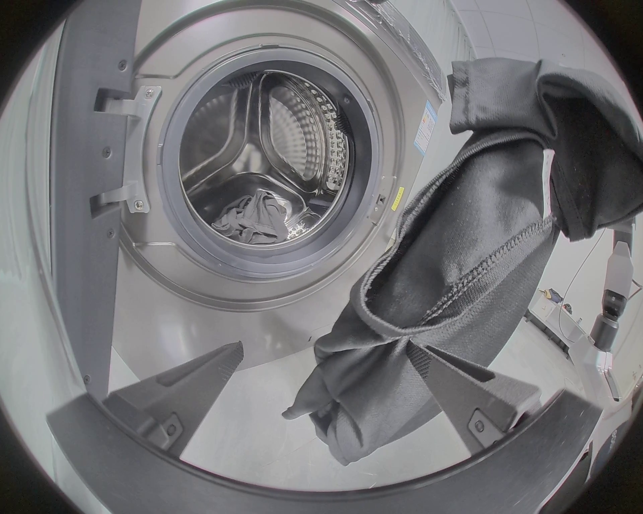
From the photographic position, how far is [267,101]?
1.184 ft

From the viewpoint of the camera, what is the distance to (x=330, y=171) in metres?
0.538

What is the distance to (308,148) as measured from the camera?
0.512 m

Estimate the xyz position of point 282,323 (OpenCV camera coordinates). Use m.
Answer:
(-0.085, 0.147, 0.361)

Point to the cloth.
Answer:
(468, 268)

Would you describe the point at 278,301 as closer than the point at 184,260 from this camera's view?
No

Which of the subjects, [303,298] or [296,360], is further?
[296,360]

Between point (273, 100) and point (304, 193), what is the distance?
309 mm

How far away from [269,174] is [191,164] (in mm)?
216

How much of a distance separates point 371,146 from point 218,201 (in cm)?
40.5

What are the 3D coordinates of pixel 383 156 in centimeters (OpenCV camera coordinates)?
(11.9, -19.1, 29.3)

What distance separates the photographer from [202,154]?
0.347 m

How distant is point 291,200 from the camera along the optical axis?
569 mm

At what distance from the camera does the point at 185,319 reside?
219mm

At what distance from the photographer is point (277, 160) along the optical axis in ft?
1.503

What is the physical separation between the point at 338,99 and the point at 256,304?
1.231 feet

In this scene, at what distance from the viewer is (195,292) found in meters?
0.216

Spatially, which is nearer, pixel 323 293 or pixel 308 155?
pixel 323 293
